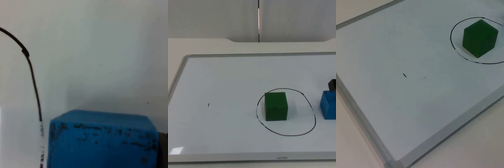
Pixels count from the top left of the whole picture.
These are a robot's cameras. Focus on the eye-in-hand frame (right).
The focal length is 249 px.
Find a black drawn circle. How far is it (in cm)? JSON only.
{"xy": [483, 63], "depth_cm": 51.7}
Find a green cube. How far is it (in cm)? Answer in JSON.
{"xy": [480, 38], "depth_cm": 49.7}
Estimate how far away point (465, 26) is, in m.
0.597
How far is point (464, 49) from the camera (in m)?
0.546
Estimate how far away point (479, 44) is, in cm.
50.4
